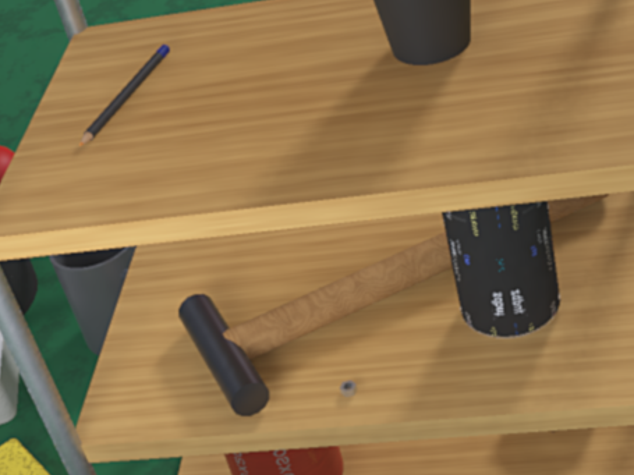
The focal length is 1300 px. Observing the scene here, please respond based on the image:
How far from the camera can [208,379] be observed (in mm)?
880

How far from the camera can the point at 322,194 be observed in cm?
71.4

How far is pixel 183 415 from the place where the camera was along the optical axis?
0.86 meters

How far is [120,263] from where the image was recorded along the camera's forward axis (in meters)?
1.17

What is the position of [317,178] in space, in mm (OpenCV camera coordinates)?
(0, -33, 727)

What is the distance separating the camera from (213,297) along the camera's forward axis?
3.118 ft

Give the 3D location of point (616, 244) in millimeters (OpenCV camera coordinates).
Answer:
(206, 5, 901)

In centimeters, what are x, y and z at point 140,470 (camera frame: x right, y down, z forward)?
(-15.0, 19.7, 109.9)

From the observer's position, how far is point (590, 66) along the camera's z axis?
759 mm

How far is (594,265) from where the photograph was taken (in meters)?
0.89

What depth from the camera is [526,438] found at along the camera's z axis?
1.01 metres

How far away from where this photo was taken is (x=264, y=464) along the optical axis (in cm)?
96.0

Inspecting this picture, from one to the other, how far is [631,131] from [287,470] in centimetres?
39.9
